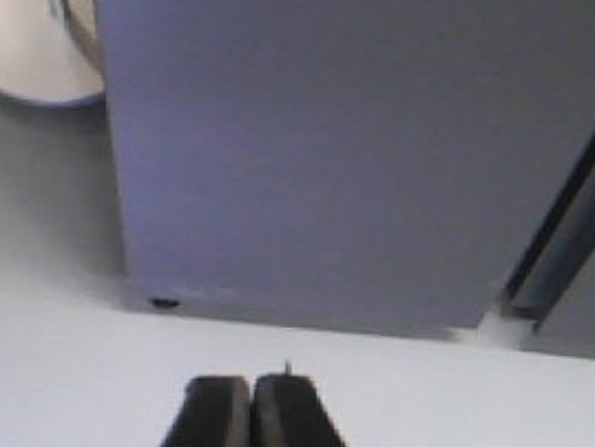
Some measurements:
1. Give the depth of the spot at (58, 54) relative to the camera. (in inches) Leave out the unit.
52.1
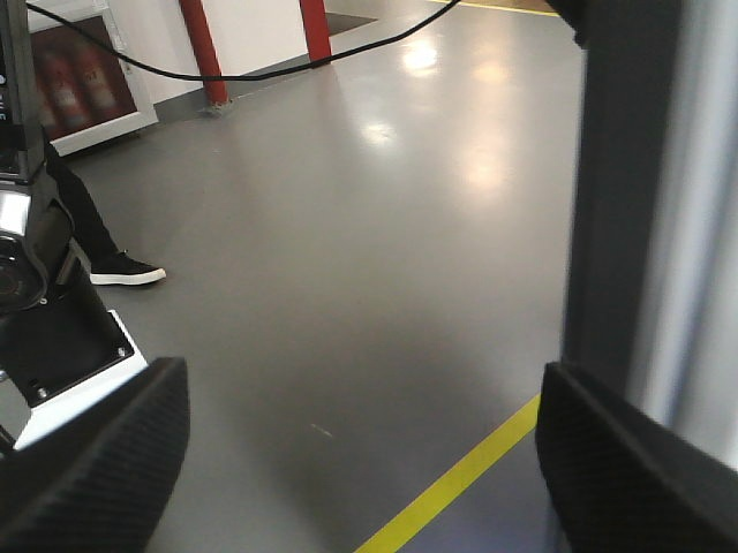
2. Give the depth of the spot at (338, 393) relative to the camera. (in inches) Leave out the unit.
56.7
